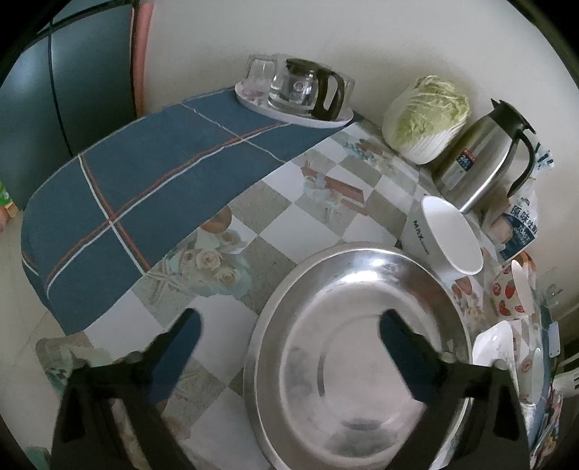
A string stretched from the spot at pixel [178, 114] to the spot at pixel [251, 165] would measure two hundred two millimetres.
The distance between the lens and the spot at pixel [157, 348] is sixty-nine millimetres.
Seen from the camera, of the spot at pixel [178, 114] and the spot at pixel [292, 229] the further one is the spot at pixel [178, 114].
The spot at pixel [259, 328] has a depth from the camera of one hundred forty millimetres.
